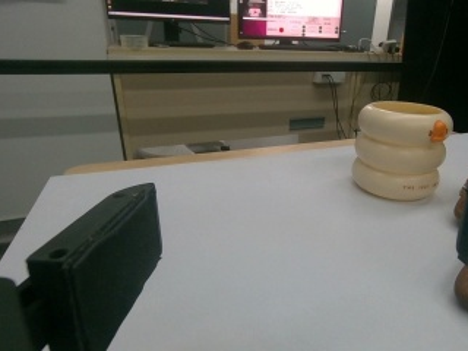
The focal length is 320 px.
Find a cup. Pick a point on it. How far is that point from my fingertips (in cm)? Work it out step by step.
Where the fingertips would meet: pixel (301, 196), depth ≈ 11.4 cm
Cup: pixel (401, 149), depth ≈ 34.3 cm
Forward = object depth - fingertip depth = 34.3 - 11.4 = 22.9 cm
Right of the fingertips ≈ 12.8 cm
Down from the fingertips ≈ -3.6 cm
Total distance = √(forward² + right² + down²) = √(22.9² + 12.8² + (-3.6)²) = 26.5 cm
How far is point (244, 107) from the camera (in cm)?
153.0
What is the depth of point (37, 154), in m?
1.23
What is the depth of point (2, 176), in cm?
120.7
